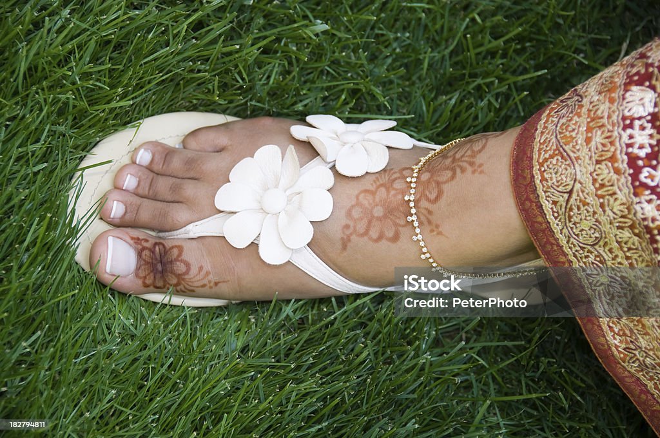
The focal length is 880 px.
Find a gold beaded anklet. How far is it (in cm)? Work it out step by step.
Position in the image: (419, 231)
Opposite edges: (412, 167), (474, 277)
Apparent span = √((474 - 412)² + (277 - 167)²) = 126 px
True span ≈ 6.0 cm
Depth = focal length · true span / apparent span = 880 · 6.0 / 126 = 41.9 cm
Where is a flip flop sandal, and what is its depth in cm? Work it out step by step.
Position in the image: (251, 191)
Opposite edges: (69, 194), (528, 264)
Apparent span = √((528 - 69)² + (264 - 194)²) = 464 px
True span ≈ 22.6 cm
Depth = focal length · true span / apparent span = 880 · 22.6 / 464 = 42.9 cm
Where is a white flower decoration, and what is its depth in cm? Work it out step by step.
Position in the image: (352, 142)
Opposite edges: (291, 131), (409, 148)
Apparent span = √((409 - 291)² + (148 - 131)²) = 119 px
True span ≈ 5.9 cm
Depth = focal length · true span / apparent span = 880 · 5.9 / 119 = 43.6 cm
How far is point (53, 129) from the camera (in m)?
0.416
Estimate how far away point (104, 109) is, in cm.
42.8
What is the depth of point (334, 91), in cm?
46.6
